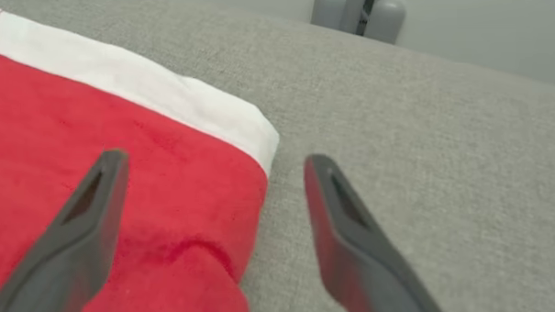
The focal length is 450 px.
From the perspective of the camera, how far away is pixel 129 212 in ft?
0.437

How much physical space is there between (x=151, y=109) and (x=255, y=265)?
0.069 meters

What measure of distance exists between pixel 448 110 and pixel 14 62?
0.212 meters

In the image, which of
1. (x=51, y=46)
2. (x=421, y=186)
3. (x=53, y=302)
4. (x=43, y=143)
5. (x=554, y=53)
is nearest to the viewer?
(x=53, y=302)

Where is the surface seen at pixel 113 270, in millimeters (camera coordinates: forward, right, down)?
(125, -47, 33)

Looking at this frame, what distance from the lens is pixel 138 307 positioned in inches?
4.77

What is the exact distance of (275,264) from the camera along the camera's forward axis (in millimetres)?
170

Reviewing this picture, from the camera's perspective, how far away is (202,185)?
14.7 cm

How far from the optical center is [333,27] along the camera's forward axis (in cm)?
56.4

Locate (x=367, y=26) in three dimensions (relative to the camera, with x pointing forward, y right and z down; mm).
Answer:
(561, 109, -160)

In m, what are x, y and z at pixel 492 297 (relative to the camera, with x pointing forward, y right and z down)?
(0.175, 0.078, 0.052)

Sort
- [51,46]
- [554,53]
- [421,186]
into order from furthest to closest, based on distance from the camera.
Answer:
[554,53] → [421,186] → [51,46]

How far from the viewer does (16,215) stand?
12.2 centimetres

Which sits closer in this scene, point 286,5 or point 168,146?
point 168,146

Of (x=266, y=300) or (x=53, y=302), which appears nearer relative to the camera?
(x=53, y=302)

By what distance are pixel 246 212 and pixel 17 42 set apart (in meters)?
0.113

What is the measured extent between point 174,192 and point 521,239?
0.143 meters

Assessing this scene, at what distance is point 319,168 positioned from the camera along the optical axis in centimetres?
10.2

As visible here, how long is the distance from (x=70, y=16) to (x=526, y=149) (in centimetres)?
26.7

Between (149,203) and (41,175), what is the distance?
3.6 centimetres

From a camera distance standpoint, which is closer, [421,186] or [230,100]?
[230,100]

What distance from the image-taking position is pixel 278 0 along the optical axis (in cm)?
57.7

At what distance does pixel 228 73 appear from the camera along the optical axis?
24.4cm
